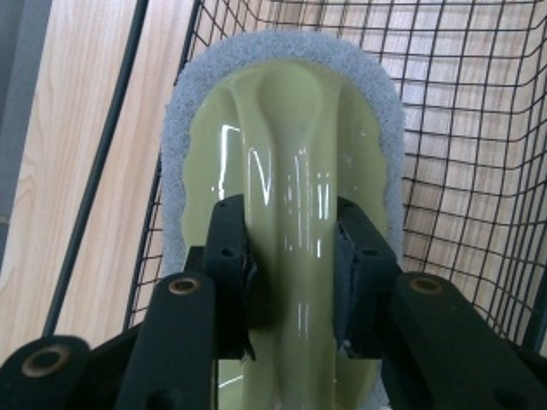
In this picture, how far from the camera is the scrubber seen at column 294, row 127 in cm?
8.7

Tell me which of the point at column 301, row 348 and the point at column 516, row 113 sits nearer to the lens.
point at column 301, row 348

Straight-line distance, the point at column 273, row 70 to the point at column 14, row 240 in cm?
33.0

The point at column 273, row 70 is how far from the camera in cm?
9.1

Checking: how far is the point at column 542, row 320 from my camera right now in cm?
10.6

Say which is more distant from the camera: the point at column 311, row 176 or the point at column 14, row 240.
point at column 14, row 240

